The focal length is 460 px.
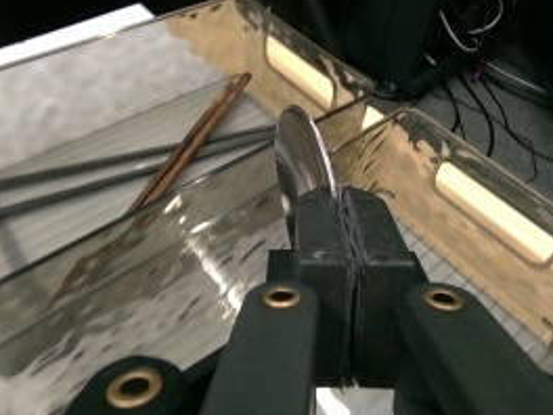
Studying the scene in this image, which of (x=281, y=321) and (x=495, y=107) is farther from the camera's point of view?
(x=495, y=107)

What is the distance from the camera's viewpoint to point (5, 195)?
1.029ft

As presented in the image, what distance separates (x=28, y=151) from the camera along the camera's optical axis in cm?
33.4

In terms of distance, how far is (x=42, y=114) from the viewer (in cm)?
32.2

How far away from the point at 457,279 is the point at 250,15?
0.251 metres

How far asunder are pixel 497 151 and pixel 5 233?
142.4 centimetres

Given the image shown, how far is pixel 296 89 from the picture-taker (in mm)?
356

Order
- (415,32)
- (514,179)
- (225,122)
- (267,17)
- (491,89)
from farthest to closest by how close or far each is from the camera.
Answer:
(491,89) → (415,32) → (225,122) → (267,17) → (514,179)

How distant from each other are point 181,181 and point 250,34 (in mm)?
138

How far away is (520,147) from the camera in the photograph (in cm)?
142.2

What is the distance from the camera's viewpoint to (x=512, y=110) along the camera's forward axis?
1530mm

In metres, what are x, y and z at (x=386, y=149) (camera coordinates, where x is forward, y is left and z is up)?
(0.298, -0.073, 0.038)

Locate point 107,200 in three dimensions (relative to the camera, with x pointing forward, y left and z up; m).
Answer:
(0.315, 0.115, 0.005)

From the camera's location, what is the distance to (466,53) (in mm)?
1493

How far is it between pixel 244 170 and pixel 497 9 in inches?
60.26

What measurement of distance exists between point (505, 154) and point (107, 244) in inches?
56.80

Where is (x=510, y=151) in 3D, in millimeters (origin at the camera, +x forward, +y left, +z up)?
(1407, -738, 176)

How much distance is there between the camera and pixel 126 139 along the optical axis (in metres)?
0.353

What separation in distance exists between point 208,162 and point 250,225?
106mm

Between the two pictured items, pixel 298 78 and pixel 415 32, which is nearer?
pixel 298 78

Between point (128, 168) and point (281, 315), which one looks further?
point (128, 168)

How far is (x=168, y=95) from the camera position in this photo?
380 mm

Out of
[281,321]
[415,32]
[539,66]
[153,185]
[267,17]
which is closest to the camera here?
[281,321]
